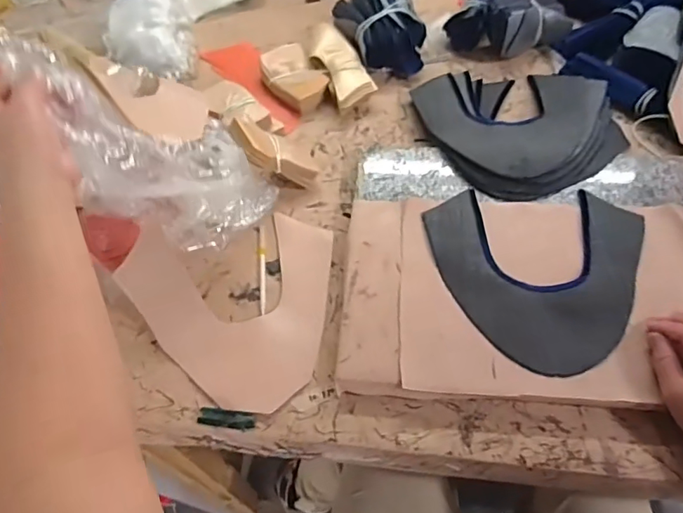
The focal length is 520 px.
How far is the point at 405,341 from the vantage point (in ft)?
1.63

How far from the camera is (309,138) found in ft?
2.21

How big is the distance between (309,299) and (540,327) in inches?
9.08

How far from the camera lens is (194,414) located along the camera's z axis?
1.588 feet

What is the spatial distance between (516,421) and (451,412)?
6.0 cm

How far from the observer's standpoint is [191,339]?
0.53 metres

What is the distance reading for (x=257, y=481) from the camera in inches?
41.94

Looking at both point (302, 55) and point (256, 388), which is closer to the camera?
point (256, 388)

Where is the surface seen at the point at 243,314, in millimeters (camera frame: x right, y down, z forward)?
(-103, 61, 539)

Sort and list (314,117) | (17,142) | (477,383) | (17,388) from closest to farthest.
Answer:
(17,388)
(17,142)
(477,383)
(314,117)

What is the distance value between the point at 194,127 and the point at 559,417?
0.47 meters

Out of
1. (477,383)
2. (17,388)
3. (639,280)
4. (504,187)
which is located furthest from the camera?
(504,187)

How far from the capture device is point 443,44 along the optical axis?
746 millimetres

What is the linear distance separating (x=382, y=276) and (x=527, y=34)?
0.41m

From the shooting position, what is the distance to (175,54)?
71.2 centimetres

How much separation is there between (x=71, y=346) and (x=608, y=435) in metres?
0.45

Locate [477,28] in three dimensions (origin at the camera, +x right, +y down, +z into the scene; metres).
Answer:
(0.190, -0.318, 0.725)

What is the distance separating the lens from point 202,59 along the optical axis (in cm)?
76.0

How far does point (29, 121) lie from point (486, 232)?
1.442ft

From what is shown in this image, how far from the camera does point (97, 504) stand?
0.947 ft

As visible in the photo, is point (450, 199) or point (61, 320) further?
point (450, 199)

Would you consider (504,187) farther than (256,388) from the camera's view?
Yes

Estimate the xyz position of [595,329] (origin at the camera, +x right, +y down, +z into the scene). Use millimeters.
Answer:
(239, 69, 491)
